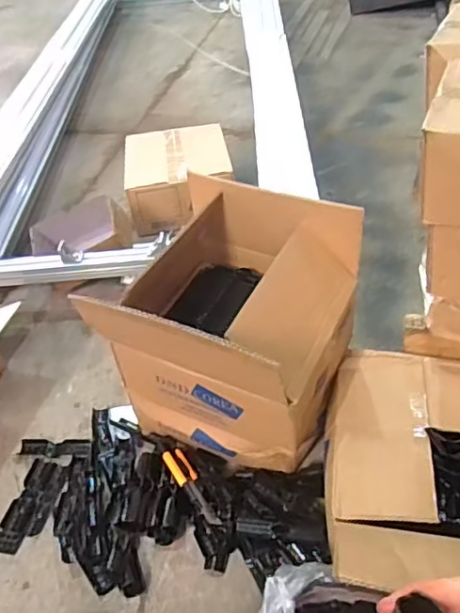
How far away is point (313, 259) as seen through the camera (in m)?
0.877

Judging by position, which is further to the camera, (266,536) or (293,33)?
(293,33)

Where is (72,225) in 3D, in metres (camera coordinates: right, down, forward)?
(-0.373, -0.194, 1.403)

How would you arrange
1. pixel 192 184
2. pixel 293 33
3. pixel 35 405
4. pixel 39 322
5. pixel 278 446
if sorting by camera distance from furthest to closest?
pixel 293 33, pixel 39 322, pixel 35 405, pixel 192 184, pixel 278 446

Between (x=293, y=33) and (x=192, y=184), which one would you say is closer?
(x=192, y=184)

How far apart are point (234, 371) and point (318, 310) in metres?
0.186

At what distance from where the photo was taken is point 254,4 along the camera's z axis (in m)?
2.300

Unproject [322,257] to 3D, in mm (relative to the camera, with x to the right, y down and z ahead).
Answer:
(143, -76, 890)

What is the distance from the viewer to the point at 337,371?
3.129 ft

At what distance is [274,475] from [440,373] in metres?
0.316

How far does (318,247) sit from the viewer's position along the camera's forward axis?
89.0cm

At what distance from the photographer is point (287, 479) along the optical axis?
3.066ft

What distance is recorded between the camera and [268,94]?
1599 mm

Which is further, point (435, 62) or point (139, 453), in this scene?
point (139, 453)

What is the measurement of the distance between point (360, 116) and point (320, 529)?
1.510 meters

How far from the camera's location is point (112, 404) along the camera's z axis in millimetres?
1136

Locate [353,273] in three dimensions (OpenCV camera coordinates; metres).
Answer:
(0.194, -0.053, 0.905)

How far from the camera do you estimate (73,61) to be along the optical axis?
210.0 centimetres

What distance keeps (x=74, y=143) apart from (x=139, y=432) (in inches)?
47.01

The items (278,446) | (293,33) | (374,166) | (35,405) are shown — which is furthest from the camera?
(293,33)

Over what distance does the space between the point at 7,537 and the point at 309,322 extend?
586 millimetres

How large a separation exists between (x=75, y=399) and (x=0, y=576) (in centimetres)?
33.7

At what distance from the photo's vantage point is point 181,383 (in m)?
0.867
